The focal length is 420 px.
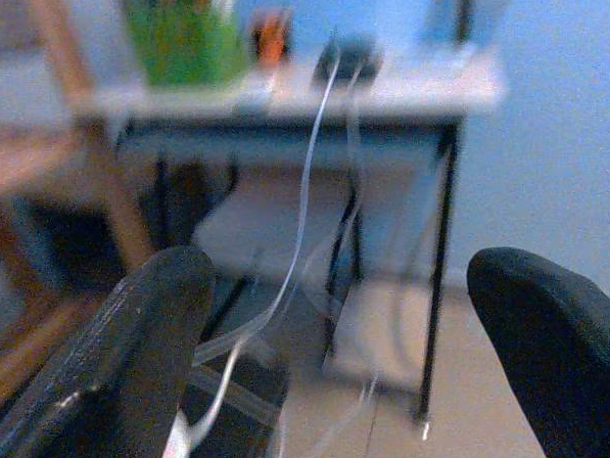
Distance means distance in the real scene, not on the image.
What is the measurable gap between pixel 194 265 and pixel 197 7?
59.1cm

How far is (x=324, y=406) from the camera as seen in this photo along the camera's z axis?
91.6 centimetres

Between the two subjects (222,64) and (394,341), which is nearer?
(222,64)

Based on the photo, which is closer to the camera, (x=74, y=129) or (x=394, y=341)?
(x=74, y=129)

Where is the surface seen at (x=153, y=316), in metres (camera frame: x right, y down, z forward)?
(-0.026, 0.015, 0.071)

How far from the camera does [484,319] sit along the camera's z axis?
99mm

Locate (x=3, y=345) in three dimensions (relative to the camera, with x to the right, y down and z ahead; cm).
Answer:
(-68.5, 26.4, 95.3)

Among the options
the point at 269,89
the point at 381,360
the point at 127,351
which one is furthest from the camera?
the point at 381,360

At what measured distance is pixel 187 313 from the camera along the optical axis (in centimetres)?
8.4

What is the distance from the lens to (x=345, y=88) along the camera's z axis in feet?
1.883

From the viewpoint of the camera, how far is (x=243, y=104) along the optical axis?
54.8cm

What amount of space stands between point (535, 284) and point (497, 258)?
1.6 cm

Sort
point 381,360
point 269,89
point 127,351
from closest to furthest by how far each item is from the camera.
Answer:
point 127,351, point 269,89, point 381,360

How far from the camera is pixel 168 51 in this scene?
2.023 feet

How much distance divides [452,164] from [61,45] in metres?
0.632

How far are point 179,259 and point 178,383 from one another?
25 millimetres

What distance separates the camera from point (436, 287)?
71.2 centimetres

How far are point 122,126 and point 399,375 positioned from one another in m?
0.731

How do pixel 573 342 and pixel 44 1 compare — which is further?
pixel 44 1

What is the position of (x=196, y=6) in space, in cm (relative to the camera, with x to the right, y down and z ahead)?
(-15.0, -30.9, 57.4)

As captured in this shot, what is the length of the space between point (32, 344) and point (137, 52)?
2.316 feet

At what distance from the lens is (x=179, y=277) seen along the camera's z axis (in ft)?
0.268

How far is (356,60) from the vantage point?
57.4 centimetres
